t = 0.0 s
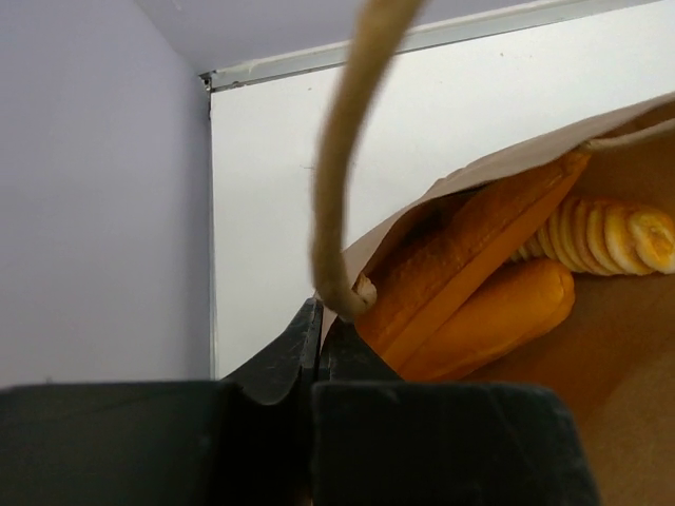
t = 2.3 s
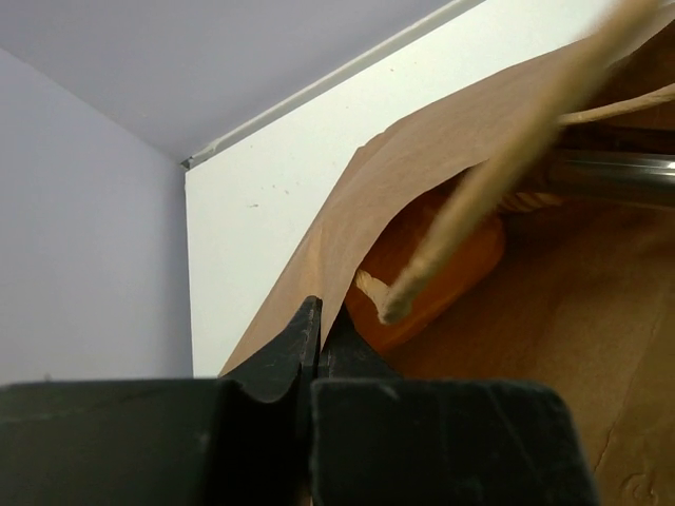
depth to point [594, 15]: 43.7 centimeters
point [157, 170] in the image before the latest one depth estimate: 45.7 centimeters
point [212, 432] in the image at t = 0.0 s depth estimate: 3.4 centimeters
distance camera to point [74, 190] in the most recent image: 51.5 centimeters
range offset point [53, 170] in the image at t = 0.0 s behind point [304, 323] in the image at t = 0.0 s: 21.2 centimeters
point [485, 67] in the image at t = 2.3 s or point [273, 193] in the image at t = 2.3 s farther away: point [273, 193] in the image at t = 2.3 s
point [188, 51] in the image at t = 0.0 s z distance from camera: 52.6 centimeters
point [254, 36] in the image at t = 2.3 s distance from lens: 54.2 centimeters
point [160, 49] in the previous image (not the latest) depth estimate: 48.9 centimeters
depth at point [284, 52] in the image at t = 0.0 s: 54.2 centimeters
